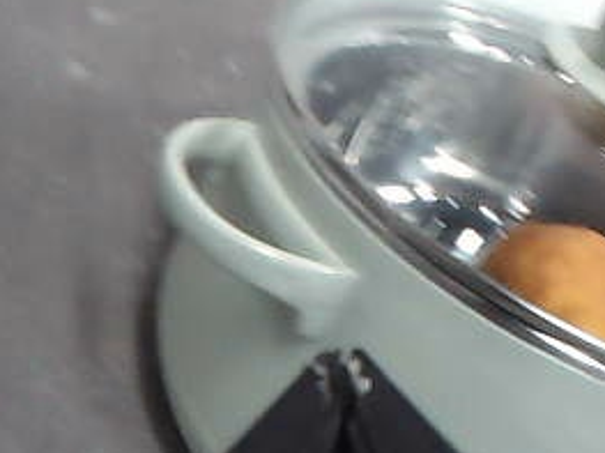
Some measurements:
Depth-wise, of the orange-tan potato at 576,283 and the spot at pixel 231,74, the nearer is the orange-tan potato at 576,283.
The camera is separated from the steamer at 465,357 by 258 mm.
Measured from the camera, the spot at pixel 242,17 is 683 mm away.
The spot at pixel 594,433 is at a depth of 254 mm.
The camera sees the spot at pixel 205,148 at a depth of 305 mm.
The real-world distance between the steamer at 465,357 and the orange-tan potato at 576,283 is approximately 95 mm.
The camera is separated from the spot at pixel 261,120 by 310 mm.
